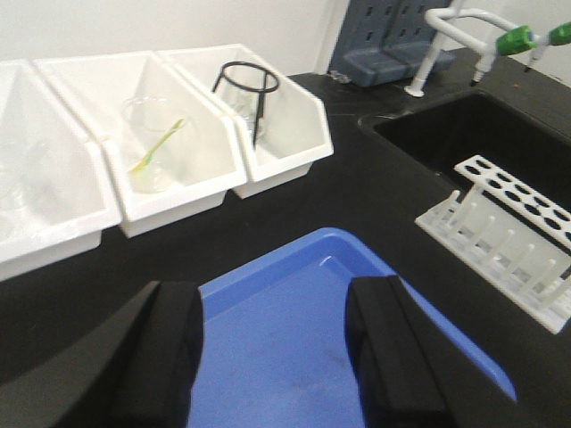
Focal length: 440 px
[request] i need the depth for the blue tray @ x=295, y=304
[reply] 18.9 in
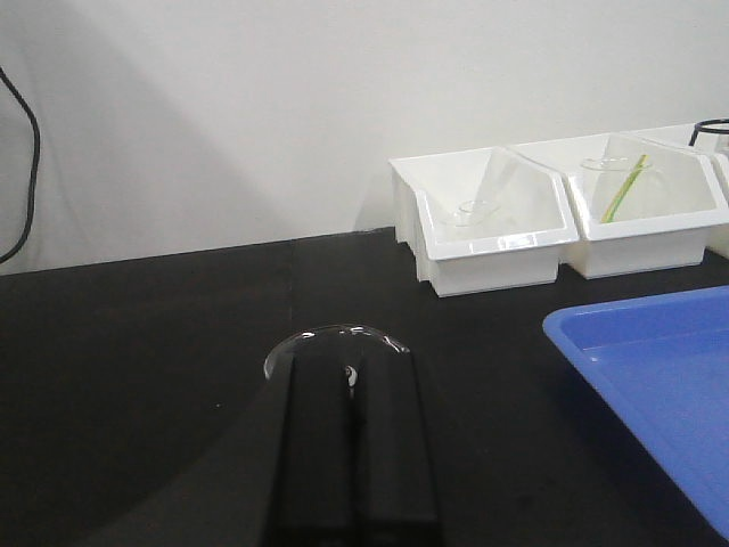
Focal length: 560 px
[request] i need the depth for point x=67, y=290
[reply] 28.9 in
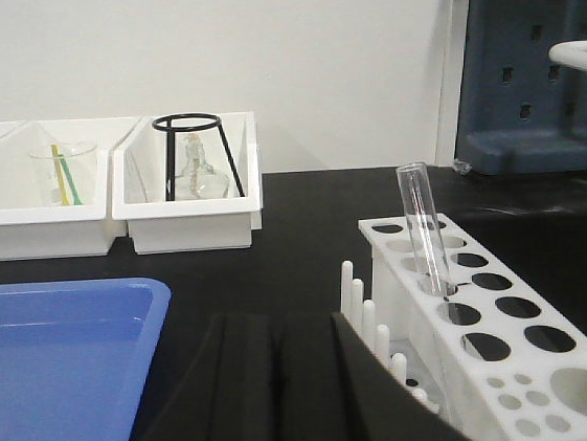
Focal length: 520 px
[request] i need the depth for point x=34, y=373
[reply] 15.4 in
